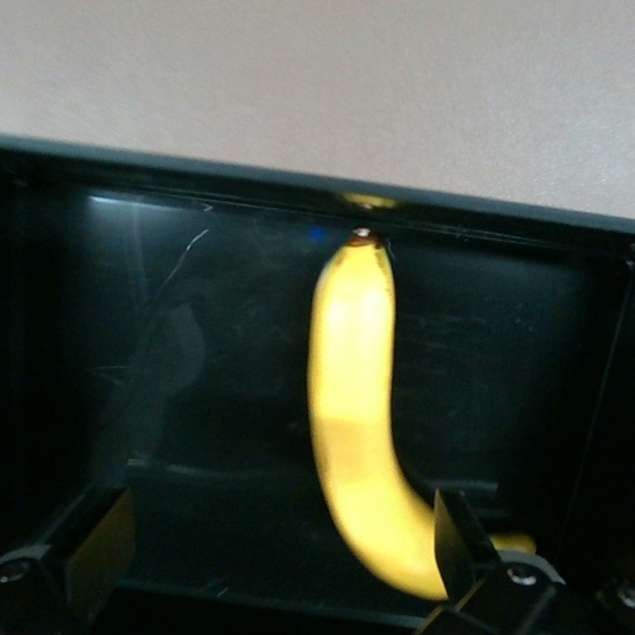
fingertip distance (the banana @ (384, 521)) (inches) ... 3.3
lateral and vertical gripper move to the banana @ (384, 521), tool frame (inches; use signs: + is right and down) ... (1.6, 1.3)
